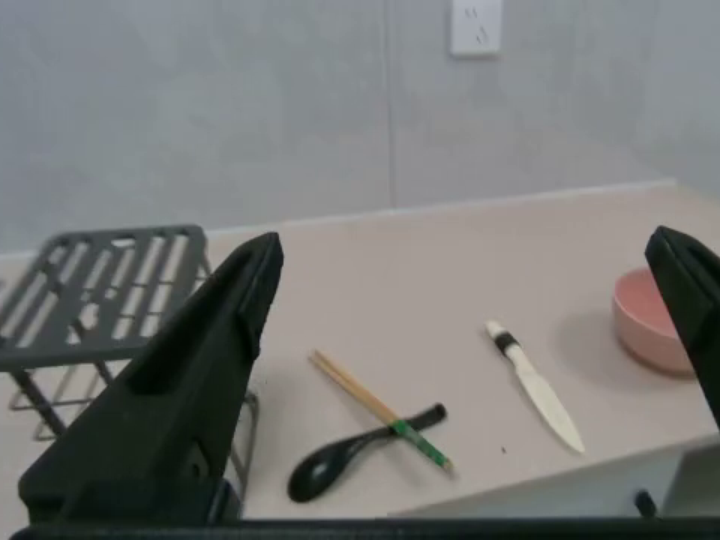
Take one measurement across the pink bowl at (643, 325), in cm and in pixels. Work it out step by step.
Physical span ≈ 12.2 cm
Endpoints: (622, 276), (664, 372)
Span in pixels = √((664 − 622)² + (372 − 276)²) = 105 px
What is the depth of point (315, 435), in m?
0.482
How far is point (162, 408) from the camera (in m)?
0.076
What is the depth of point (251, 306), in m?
0.106
